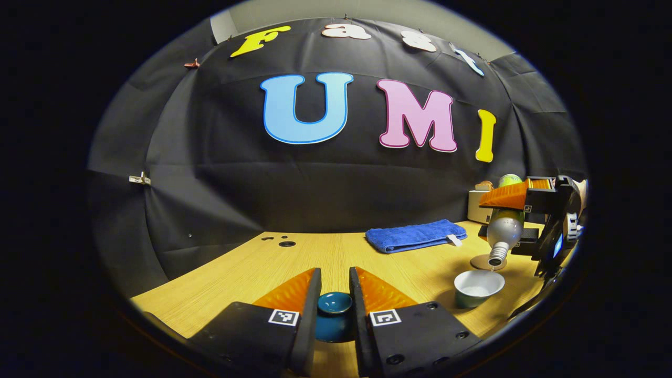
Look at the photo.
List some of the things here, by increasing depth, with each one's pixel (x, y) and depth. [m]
- blue towel: [394, 240], 0.460 m
- blue letter U: [281, 122], 0.495 m
- pink letter M: [402, 105], 0.508 m

